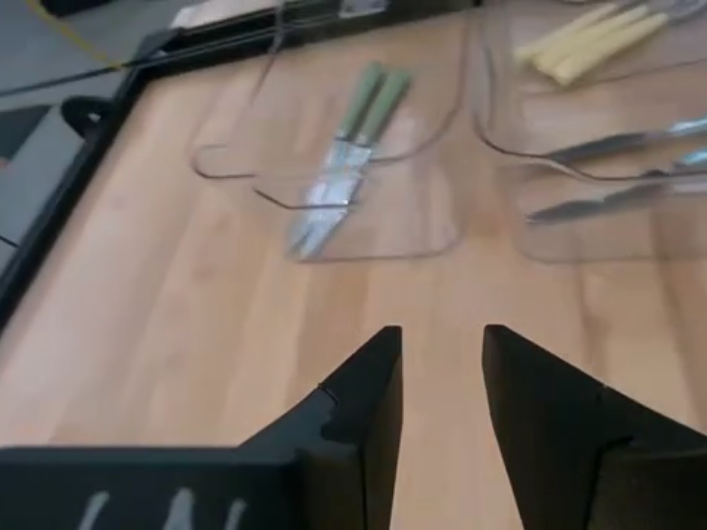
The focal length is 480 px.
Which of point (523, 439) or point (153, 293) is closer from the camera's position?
point (523, 439)

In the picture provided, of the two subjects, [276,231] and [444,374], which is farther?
[276,231]

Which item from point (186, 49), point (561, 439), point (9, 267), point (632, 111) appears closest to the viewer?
point (561, 439)

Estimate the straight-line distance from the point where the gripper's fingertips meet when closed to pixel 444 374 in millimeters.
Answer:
189

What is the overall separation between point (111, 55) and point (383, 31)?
2978 millimetres

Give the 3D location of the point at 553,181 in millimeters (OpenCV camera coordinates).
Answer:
(147, -61, 338)

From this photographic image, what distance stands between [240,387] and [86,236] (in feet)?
0.90

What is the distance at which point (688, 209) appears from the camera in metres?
0.29

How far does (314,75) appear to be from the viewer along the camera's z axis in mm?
528

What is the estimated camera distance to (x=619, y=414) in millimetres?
62

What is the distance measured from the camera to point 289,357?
13.17 inches

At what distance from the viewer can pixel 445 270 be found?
33.0 cm

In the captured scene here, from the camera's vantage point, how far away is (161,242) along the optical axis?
0.45 m

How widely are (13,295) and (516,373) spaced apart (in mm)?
520

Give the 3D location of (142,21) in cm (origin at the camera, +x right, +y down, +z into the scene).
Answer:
(-131.3, -152.5, 310.5)

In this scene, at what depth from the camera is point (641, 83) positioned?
36.2 centimetres

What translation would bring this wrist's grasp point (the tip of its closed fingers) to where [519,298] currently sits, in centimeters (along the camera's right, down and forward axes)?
(8.7, 0.1, 19.0)

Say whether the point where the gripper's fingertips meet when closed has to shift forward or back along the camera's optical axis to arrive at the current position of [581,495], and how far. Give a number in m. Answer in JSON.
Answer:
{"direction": "back", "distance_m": 0.050}

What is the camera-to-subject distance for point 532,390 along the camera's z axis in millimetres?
72

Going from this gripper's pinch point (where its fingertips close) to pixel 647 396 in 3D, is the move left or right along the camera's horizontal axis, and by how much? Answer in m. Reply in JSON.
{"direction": "right", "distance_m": 0.137}

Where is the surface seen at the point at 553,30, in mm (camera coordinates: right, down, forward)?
(190, -224, 439)

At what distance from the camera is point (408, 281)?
0.34 metres

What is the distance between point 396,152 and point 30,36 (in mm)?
4203

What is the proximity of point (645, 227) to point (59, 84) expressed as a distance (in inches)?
135.53

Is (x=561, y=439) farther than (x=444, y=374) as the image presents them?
No

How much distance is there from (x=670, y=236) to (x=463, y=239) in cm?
13.3

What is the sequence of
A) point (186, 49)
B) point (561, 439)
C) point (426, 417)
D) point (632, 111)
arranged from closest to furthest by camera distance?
1. point (561, 439)
2. point (426, 417)
3. point (632, 111)
4. point (186, 49)
